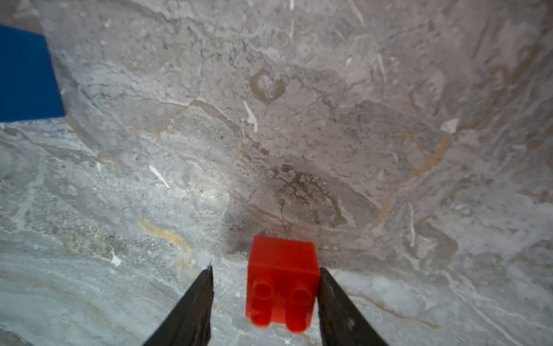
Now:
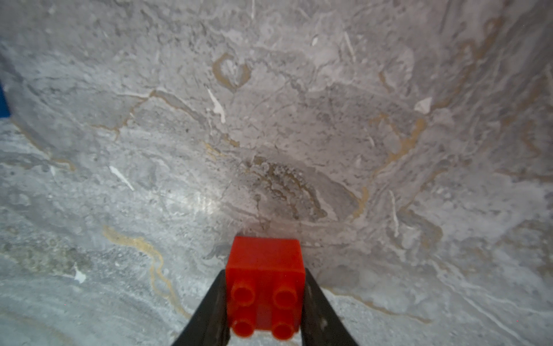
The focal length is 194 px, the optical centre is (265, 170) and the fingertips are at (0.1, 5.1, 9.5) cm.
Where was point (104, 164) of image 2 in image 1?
[145, 163]
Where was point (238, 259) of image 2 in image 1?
[259, 257]
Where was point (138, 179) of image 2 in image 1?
[173, 178]
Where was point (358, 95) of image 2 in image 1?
[386, 113]
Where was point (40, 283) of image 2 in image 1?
[81, 264]
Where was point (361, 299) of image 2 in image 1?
[372, 301]
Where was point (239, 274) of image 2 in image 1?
[259, 271]
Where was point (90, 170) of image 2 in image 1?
[131, 168]
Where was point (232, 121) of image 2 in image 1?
[263, 131]
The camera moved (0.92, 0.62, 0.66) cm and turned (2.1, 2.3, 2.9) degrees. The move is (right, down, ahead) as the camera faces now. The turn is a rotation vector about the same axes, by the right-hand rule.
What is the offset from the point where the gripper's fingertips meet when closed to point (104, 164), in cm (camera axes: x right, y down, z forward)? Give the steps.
Same point in image 1: (145, 163)
Lens distortion: small
Corrected for the turn = (145, 163) rotated by (-2.1, -2.3, -2.9) degrees = (134, 176)
Parallax in x = 134 - 104 = 30 px
Pixels from centre = 134 - 265 = -131 px
Depth = (focal length × move right - pixels from centre × move ahead) / parallax = (194 × 0.92 - (-131) × 0.66) / 30 = (178.48 - (-86.46)) / 30 = 264.94 / 30 = 8.8 cm
Right of the camera = (x - centre x) × depth / focal length = (104 - 265) × 8.8 / 194 = -7.3 cm
Down from the camera = (y - centre y) × depth / focal length = (164 - 170) × 8.8 / 194 = -0.3 cm
Offset = (right, down, depth) - fingertips = (-7.3, -0.3, 8.8) - (0.1, 5.1, 9.5) = (-7.4, -5.4, -0.7) cm
Would the fingertips close on that exact spot? no
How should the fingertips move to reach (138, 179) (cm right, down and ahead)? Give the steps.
Same point in image 1: (173, 178)
Lens distortion: small
Corrected for the turn = (173, 178) rotated by (-2.1, -2.3, -2.9) degrees = (164, 190)
Parallax in x = 164 - 138 = 26 px
Pixels from centre = 164 - 265 = -101 px
Depth = (focal length × move right - pixels from centre × move ahead) / parallax = (194 × 0.92 - (-101) × 0.66) / 26 = (178.48 - (-66.66)) / 26 = 245.14 / 26 = 9.4 cm
Right of the camera = (x - centre x) × depth / focal length = (138 - 265) × 9.4 / 194 = -6.2 cm
Down from the camera = (y - centre y) × depth / focal length = (179 - 170) × 9.4 / 194 = 0.4 cm
Offset = (right, down, depth) - fingertips = (-6.2, 0.4, 9.4) - (0.1, 5.1, 9.5) = (-6.3, -4.7, -0.1) cm
Would the fingertips close on that exact spot? no
